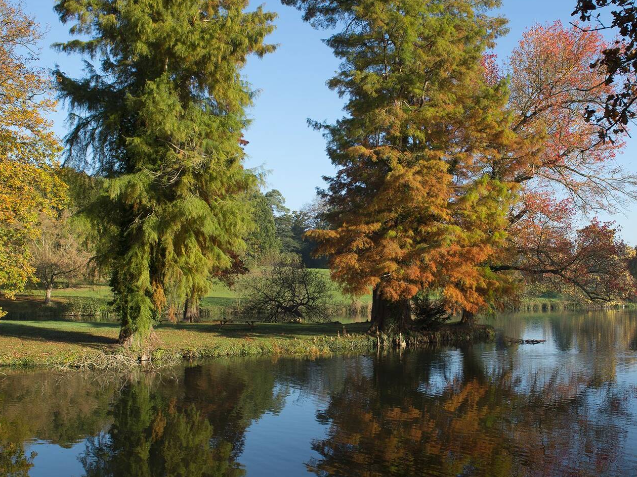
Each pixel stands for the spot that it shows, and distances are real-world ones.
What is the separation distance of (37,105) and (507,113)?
14.3 metres

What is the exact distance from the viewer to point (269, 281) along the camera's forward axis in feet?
99.9

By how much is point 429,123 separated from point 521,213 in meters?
5.95

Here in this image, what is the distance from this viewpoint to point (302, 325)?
86.5ft

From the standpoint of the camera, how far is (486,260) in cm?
2292

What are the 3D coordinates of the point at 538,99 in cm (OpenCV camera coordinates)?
(855, -540, 2356)

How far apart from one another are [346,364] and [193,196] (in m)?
6.66

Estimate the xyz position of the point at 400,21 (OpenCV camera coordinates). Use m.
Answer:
(2.73, -7.16, 20.33)

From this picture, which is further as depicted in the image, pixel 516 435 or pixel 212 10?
pixel 212 10

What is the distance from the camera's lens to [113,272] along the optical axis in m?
18.6

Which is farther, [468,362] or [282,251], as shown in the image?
[282,251]

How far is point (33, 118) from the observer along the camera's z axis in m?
15.2

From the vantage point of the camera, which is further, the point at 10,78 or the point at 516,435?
the point at 10,78

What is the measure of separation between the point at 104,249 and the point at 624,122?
612 inches

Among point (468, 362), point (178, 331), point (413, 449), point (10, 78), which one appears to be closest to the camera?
point (413, 449)

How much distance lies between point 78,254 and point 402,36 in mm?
21297

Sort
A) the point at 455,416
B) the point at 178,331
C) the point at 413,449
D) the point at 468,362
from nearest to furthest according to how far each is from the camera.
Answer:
the point at 413,449 → the point at 455,416 → the point at 468,362 → the point at 178,331

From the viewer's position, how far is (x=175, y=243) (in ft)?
57.6

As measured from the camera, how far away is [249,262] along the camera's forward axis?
125 ft

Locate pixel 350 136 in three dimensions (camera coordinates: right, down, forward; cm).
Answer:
(113, -352, 2111)

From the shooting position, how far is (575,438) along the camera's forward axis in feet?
32.0

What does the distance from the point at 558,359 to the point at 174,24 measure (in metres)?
15.3

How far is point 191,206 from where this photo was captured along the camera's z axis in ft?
54.6
